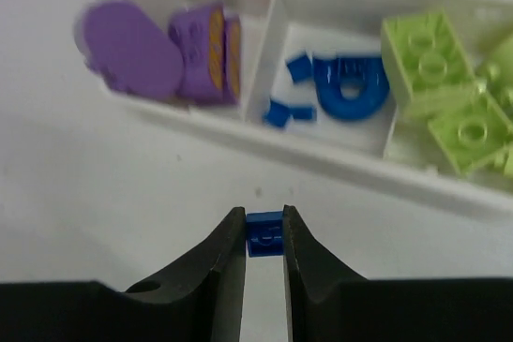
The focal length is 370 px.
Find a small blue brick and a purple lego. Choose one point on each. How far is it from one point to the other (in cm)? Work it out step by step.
Small blue brick: pixel (263, 225), depth ≈ 13.6 cm
Purple lego: pixel (123, 46), depth ≈ 20.6 cm
Difference across the image ≈ 12.0 cm
Depth difference = 20.6 - 13.6 = 7.0 cm
Straight-line distance = sqrt(difference across the image^2 + depth difference^2) = sqrt(12.0^2 + 7.0^2) = 13.9 cm
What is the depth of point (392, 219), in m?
0.24
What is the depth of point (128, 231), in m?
0.30
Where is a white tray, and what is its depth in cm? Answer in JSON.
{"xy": [296, 7], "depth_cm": 23.5}
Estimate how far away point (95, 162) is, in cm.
30.9
